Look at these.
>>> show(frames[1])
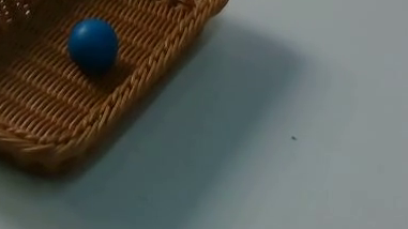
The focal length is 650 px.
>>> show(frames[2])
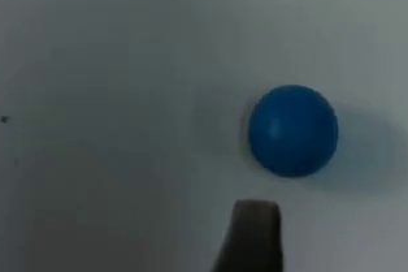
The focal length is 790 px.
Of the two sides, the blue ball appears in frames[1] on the left.
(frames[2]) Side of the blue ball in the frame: right.
